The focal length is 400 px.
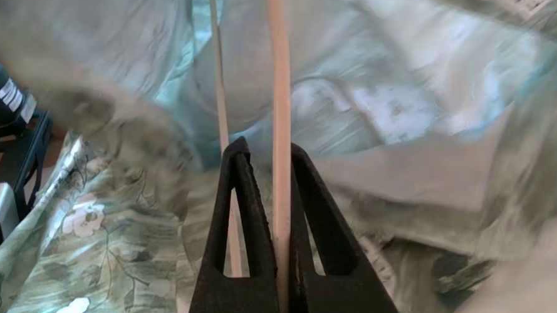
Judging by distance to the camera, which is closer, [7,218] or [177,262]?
[177,262]

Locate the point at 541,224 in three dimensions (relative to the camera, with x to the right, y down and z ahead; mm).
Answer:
(137, 36, 227)

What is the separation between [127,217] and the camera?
0.34 meters

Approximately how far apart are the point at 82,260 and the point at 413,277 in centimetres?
26.7

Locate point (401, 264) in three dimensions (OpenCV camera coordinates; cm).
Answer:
(6.8, 6.1, 23.5)

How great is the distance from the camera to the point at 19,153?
52.9 cm

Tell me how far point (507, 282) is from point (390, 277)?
57mm

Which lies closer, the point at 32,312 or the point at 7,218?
the point at 32,312

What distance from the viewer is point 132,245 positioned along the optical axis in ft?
1.04

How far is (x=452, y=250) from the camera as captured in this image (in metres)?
0.23

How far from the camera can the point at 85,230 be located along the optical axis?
343 millimetres

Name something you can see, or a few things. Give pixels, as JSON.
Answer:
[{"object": "hanger", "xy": [279, 97]}]

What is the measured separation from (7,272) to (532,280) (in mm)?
408

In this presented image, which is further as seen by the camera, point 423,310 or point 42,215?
point 42,215

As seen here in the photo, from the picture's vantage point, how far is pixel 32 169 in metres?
0.53

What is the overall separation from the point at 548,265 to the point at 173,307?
0.735 ft

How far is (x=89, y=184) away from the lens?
0.37 metres

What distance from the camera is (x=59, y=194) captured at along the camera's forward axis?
0.40 meters
